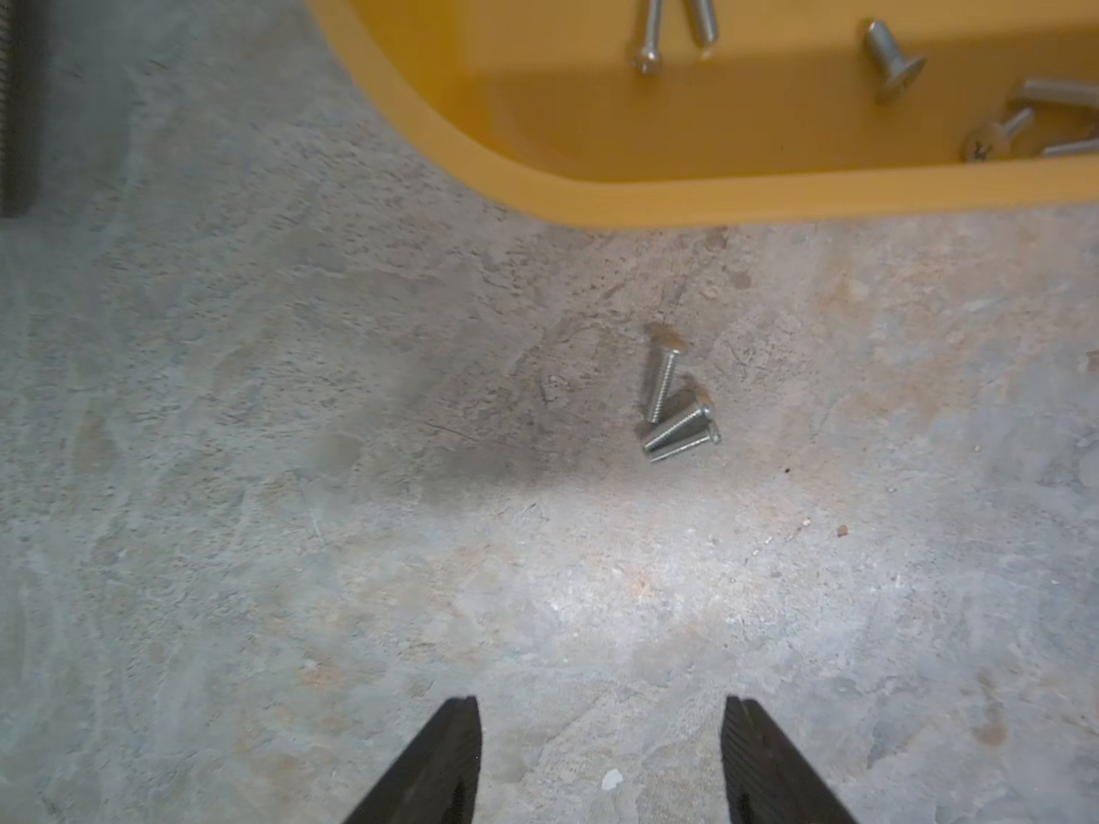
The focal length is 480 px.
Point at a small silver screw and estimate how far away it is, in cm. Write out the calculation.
Location: (706, 435)
Opposite edges: (655, 462), (718, 431)
Span in the image = √((718 − 655)² + (462 − 431)²) = 70 px
Real span ≈ 2.1 cm
Depth = focal length × real span ÷ span in the image = 480 × 2.1 ÷ 70 = 14.4 cm
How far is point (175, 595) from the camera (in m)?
0.159
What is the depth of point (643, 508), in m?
0.152
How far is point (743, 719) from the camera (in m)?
0.084
